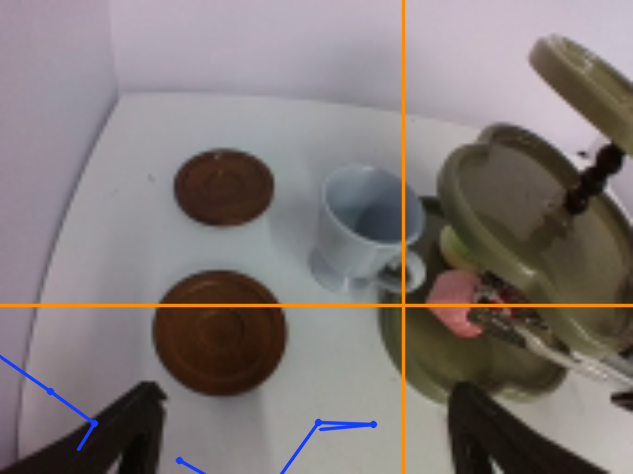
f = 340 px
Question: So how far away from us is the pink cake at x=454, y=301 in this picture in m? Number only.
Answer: 0.270

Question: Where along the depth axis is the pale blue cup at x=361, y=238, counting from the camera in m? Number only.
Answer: 0.235

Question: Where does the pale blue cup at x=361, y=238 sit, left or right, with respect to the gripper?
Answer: right

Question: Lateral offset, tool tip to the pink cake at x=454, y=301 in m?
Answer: right: 0.128

